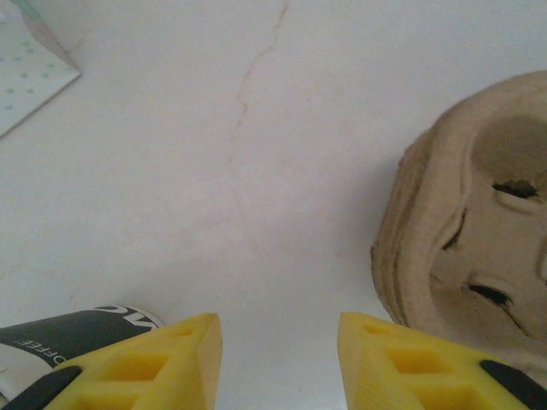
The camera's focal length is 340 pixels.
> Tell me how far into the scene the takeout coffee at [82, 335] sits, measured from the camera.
Around 12 centimeters
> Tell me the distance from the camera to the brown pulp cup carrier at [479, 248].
Around 14 centimeters
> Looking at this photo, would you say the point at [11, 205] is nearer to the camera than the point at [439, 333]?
No
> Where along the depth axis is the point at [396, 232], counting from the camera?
Around 12 centimeters
